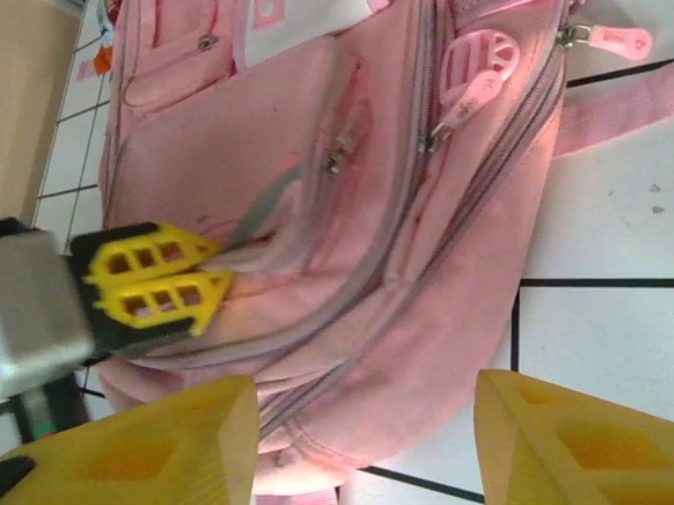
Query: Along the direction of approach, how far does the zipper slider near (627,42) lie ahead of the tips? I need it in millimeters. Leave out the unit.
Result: 191
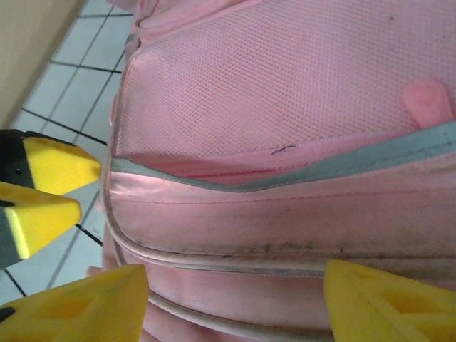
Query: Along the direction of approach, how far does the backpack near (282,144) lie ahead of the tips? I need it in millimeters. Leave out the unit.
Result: 54
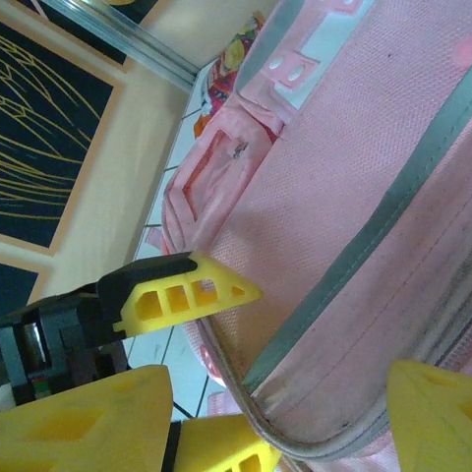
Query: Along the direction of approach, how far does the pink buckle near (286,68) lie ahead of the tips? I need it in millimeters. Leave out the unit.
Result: 233
